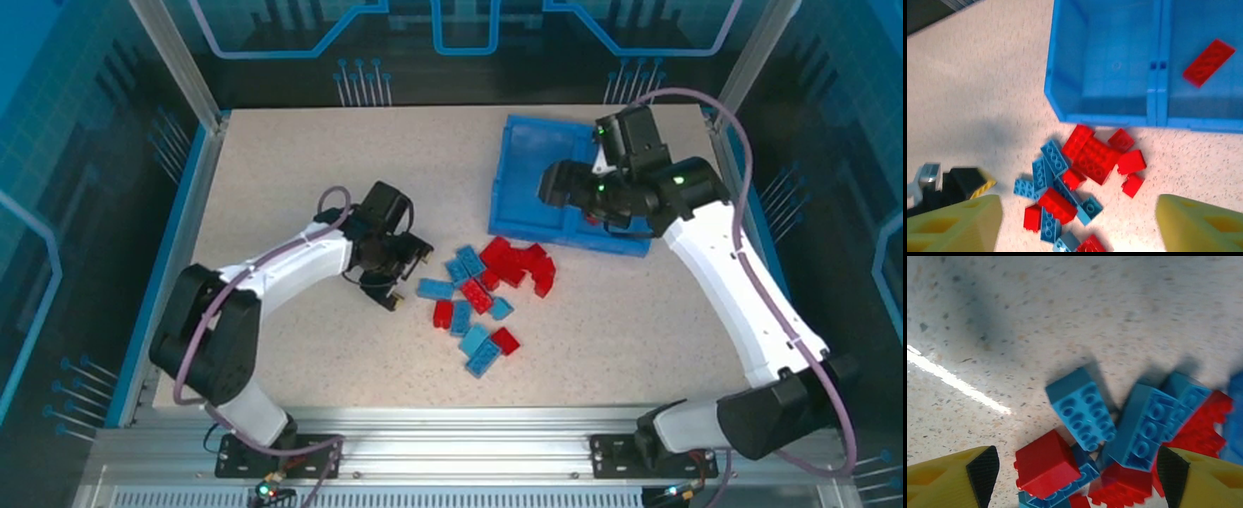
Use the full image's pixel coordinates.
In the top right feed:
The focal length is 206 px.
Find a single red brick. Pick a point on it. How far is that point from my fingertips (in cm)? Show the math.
Where the fingertips would meet: at (1078, 204), depth: about 9.3 cm
Single red brick: at (1209, 62), depth: about 29.2 cm
Forward = object depth - fingertip depth = 29.2 - 9.3 = 19.9 cm
Right of the fingertips: about 19.0 cm
Down from the fingertips: about -12.9 cm
Distance = sqrt(forward^2 + right^2 + down^2) = sqrt(19.9^2 + 19.0^2 + (-12.9)^2) = 30.4 cm
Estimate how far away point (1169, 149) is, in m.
0.323
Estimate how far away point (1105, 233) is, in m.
0.349
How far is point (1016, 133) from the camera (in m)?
0.446
